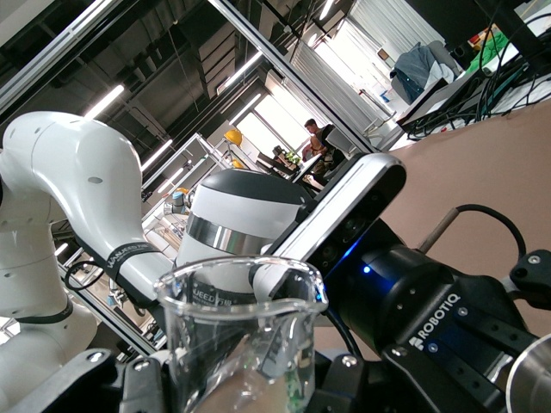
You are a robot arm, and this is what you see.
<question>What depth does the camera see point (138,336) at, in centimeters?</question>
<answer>126.1 centimeters</answer>
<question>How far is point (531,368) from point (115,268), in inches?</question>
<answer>11.1 inches</answer>
